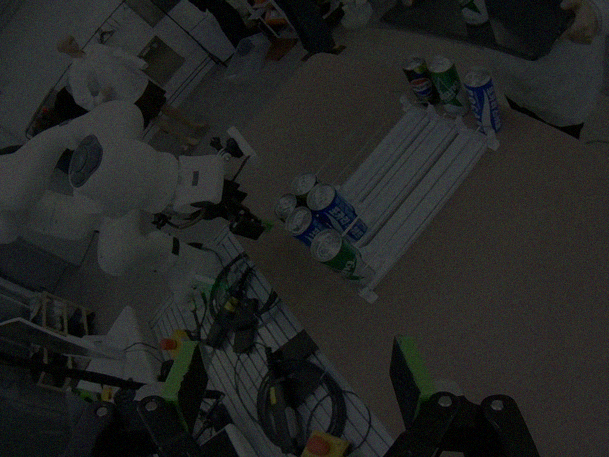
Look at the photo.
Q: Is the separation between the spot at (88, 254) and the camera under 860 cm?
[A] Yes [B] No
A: [A]
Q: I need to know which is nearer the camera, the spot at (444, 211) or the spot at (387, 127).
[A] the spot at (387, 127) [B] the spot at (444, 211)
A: [B]
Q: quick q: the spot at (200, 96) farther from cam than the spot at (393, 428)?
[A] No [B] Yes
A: [B]
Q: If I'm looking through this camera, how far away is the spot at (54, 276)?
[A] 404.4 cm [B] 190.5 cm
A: [A]
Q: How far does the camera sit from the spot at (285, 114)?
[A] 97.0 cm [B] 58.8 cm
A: [A]
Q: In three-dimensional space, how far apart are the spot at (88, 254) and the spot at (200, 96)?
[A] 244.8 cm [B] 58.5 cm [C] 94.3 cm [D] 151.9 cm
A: [A]
